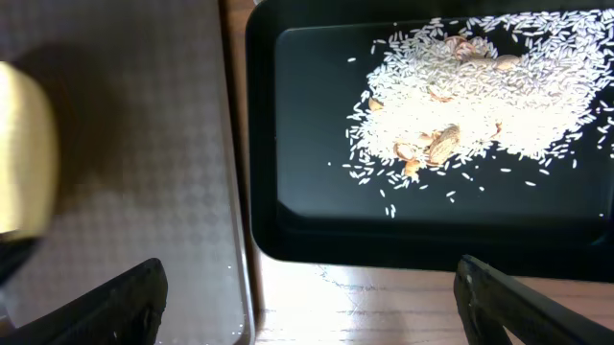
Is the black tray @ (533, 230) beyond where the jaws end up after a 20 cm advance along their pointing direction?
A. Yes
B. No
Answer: B.
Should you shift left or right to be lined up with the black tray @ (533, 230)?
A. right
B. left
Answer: A.
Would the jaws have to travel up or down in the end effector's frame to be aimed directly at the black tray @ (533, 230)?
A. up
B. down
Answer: B.
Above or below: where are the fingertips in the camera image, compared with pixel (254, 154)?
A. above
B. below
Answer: B.
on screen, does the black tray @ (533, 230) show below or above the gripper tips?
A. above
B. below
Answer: A.
